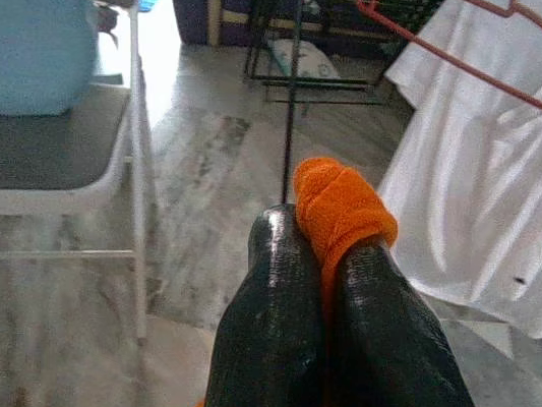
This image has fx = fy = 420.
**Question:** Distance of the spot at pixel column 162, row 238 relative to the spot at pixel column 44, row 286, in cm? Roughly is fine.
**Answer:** The distance is about 28 cm.

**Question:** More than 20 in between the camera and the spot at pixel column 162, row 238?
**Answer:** yes

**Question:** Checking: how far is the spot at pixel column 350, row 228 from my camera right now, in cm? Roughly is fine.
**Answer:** It's 7 cm away.

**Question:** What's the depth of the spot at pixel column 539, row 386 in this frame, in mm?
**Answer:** Somewhere near 939 mm.

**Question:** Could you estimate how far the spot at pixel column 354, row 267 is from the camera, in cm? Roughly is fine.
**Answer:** Close to 7 cm.

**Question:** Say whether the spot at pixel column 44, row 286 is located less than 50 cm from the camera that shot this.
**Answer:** no

